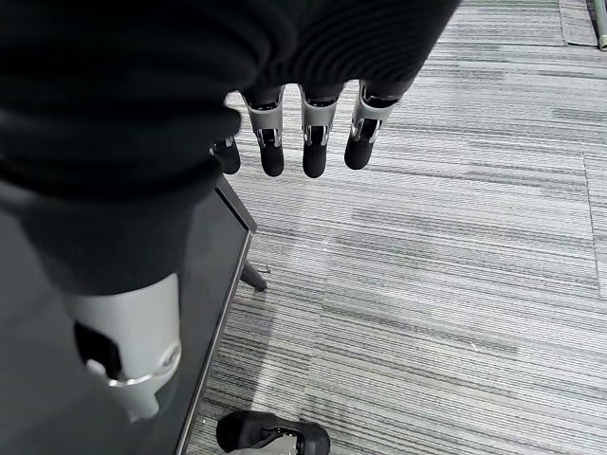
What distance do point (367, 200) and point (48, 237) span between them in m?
0.651

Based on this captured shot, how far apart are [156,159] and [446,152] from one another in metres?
0.737

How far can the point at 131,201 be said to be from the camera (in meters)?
0.064

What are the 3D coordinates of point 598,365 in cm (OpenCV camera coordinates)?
(50.2, 20.0, 47.6)

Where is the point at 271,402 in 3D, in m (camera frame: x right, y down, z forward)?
(-0.031, 0.295, 0.553)

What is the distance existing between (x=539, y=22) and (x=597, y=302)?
714 millimetres

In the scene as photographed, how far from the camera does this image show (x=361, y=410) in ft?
1.706

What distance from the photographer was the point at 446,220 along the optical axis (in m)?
0.613

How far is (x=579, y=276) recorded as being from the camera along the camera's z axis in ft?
1.732

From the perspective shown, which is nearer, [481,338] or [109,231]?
[109,231]

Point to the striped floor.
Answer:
[455, 245]

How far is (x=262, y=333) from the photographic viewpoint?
60.3 centimetres

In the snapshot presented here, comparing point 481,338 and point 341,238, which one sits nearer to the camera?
point 481,338

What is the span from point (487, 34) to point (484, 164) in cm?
39.8

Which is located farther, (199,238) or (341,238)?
(341,238)

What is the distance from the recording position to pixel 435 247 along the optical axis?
597 millimetres

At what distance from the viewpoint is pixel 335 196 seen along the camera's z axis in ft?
2.245

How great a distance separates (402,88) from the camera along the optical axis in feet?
0.323
